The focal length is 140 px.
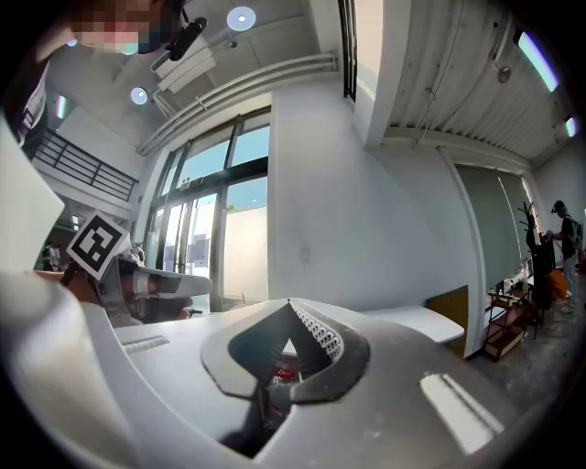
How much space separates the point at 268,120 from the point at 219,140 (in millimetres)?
1198

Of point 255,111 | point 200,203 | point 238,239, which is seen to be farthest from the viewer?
point 255,111

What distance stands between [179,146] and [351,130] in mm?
4450

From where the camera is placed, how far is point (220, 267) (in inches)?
69.01

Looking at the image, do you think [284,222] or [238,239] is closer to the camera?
[284,222]

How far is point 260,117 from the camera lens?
7.885 ft

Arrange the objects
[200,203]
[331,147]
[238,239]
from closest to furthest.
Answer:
[331,147]
[238,239]
[200,203]

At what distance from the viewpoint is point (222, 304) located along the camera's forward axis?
5.460ft

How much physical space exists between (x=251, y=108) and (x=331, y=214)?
3115 mm

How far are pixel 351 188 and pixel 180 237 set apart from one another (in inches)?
106.40

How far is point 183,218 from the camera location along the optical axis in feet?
6.96

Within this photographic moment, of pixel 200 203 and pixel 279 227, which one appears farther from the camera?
pixel 200 203

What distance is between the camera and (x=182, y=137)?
8.911 ft

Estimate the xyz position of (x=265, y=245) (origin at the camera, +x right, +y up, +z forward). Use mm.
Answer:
(-338, -157, 1671)

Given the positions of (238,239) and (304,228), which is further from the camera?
(238,239)

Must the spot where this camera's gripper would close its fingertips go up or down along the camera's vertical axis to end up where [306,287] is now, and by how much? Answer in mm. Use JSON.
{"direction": "down", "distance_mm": 427}

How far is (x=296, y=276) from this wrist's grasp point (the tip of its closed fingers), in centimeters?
116.7

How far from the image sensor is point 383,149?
4.202ft

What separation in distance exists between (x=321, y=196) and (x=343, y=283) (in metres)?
0.84

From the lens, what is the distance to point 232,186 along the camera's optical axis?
2.07m

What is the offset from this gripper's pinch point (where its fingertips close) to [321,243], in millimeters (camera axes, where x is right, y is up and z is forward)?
(262, -38, 1127)

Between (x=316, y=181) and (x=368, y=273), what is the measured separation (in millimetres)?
1013

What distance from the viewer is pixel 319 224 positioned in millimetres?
1276

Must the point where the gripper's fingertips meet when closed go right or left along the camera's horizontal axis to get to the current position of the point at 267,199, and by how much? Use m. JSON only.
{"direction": "left", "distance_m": 0.271}

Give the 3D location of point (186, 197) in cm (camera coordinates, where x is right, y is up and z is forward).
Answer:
(-203.1, 67.9, 219.9)

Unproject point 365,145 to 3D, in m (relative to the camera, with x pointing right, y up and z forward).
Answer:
(0.808, 0.986, 1.295)

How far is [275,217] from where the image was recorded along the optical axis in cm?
139.4
